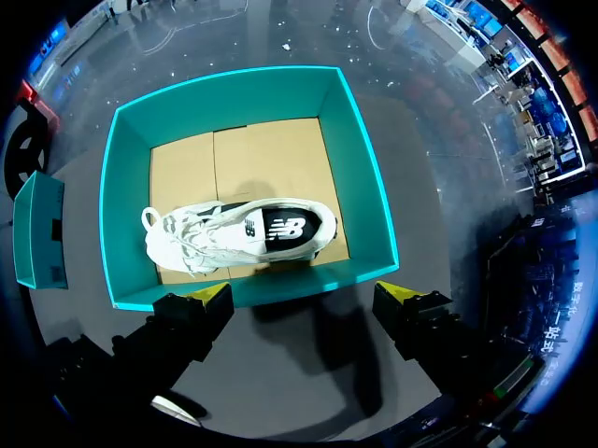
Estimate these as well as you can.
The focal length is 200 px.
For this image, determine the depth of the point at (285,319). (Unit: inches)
Approx. 12.2 inches
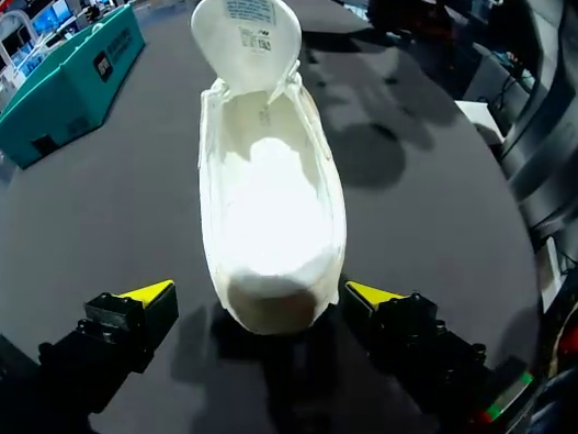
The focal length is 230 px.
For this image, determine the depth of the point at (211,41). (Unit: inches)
Approx. 4.3 inches
